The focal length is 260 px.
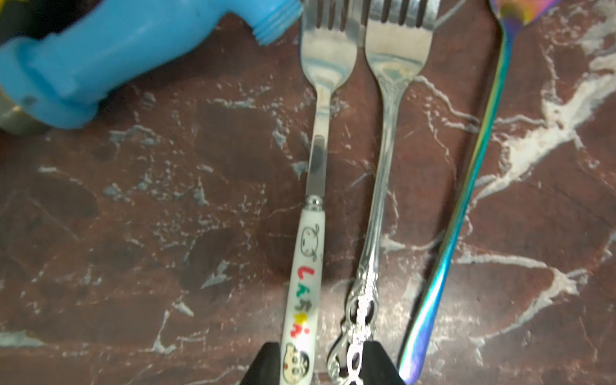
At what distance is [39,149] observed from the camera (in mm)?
116

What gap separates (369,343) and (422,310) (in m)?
0.05

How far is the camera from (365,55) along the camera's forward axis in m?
0.11

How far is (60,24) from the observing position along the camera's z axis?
0.10 metres

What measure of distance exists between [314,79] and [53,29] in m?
0.10

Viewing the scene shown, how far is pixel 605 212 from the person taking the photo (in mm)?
117

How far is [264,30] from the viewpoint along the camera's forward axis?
9.5 cm

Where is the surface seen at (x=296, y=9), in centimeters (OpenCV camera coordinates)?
(-0.4, -5.9, 9.4)

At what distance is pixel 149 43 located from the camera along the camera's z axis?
9.0 centimetres

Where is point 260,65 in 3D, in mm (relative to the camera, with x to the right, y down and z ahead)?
(-19, -48, 111)

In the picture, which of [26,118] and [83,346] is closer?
[26,118]

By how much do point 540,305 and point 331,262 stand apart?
106 millimetres

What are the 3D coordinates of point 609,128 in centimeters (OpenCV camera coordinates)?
(13.4, -2.7, 11.2)

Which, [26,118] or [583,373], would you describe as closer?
[26,118]

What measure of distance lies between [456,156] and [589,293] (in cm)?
9.5

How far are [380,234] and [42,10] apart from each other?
147mm

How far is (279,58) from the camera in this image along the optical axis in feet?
0.36

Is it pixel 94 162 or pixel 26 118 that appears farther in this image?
pixel 94 162

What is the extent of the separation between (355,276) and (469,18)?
0.11 metres

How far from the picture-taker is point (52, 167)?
4.61 inches

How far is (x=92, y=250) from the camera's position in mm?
122
